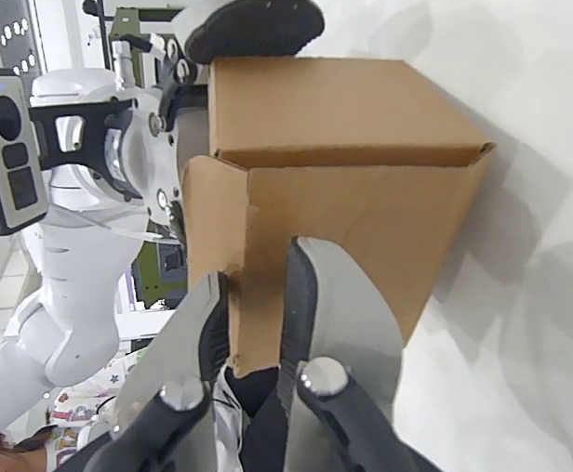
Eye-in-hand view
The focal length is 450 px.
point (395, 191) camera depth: 13 centimeters
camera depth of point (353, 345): 9 centimeters
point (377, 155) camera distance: 12 centimeters
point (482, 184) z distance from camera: 15 centimeters
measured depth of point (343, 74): 16 centimeters
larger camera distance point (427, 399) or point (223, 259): point (427, 399)
